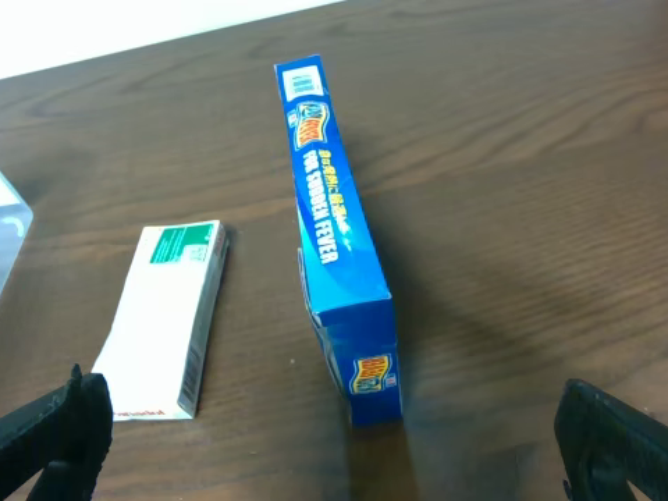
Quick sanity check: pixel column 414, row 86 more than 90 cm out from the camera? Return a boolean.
False
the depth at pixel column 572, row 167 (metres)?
0.304 m
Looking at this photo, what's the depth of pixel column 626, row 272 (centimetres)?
24.6 cm
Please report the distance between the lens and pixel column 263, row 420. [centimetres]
22.2 cm
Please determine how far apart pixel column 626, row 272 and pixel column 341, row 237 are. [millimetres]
182 mm
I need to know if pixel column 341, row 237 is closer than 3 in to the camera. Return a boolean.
False
